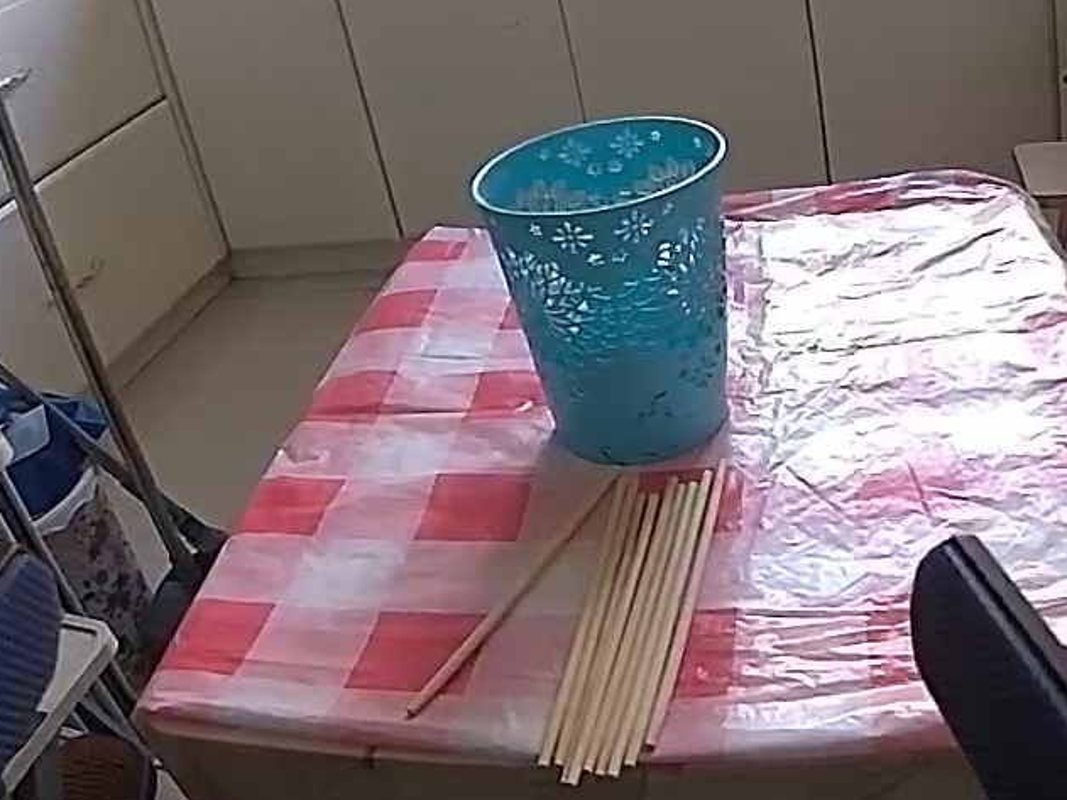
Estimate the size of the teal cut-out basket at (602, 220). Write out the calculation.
Physical span ≈ 19.6 cm
Edge pixels: (598, 122), (601, 462)
Span in the image = √((601 − 598)² + (462 − 122)²) = 340 px
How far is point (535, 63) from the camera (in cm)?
163.1
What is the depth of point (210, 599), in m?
0.519
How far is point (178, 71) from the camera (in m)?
1.832
